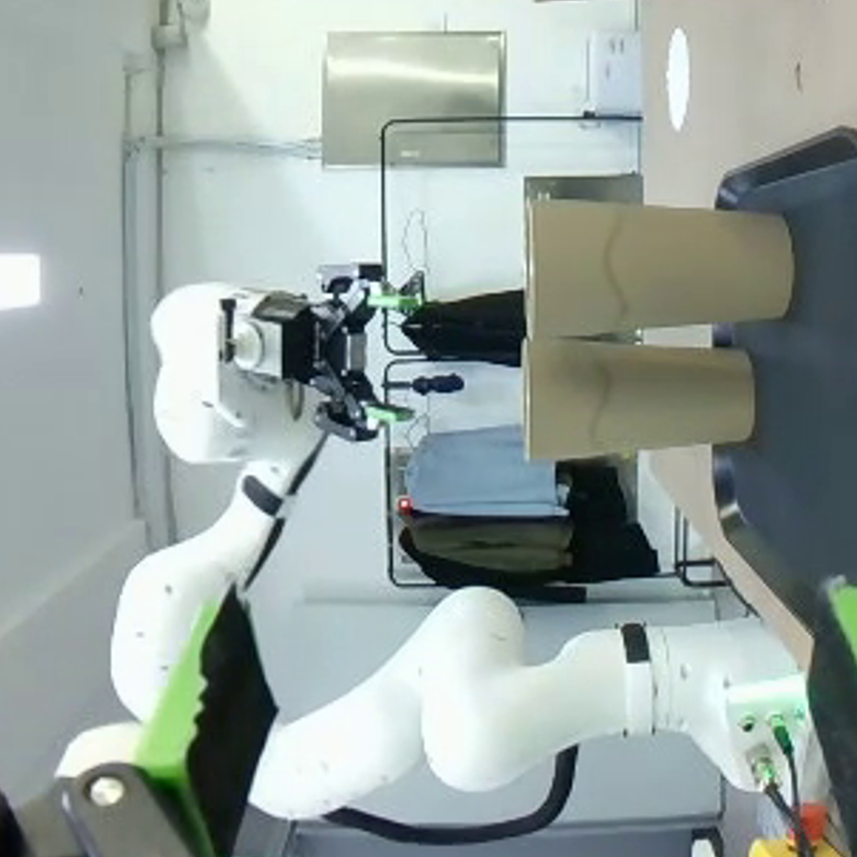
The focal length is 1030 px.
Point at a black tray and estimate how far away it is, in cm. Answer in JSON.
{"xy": [810, 491], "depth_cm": 56.0}
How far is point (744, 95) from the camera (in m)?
0.71
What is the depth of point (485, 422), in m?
4.28
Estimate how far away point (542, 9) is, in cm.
423.5
